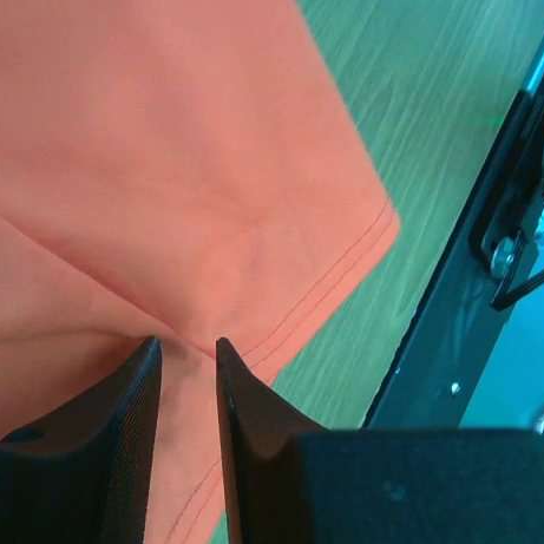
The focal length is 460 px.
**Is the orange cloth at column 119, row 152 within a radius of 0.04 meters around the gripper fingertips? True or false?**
False

